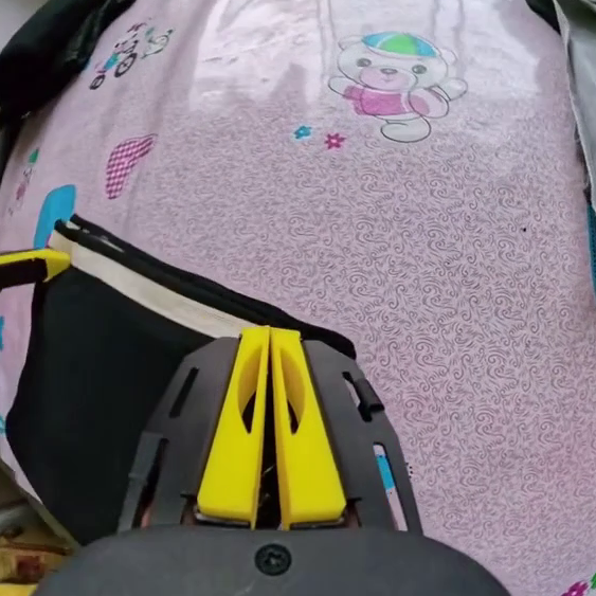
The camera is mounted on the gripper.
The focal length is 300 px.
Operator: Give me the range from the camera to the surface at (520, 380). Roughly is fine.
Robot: 14 centimetres.
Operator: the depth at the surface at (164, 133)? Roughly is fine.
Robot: 25 centimetres.
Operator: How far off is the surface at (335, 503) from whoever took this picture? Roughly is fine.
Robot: 6 centimetres.
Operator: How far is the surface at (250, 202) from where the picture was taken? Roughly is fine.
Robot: 21 centimetres.
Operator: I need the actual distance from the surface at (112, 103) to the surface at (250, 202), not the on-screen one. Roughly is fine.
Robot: 30 centimetres.
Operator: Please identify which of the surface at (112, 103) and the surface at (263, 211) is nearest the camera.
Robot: The surface at (263, 211).
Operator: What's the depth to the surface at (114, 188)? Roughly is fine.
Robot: 27 centimetres.
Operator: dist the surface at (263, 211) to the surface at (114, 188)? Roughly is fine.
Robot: 19 centimetres.
